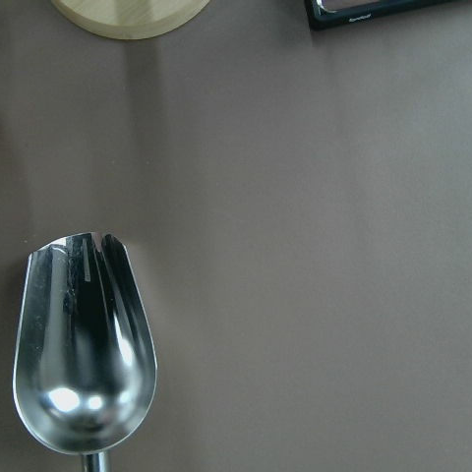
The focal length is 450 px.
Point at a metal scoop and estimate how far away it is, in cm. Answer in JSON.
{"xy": [86, 366], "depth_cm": 31.1}
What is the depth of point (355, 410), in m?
0.335
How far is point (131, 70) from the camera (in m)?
0.341
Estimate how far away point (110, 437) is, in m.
0.299
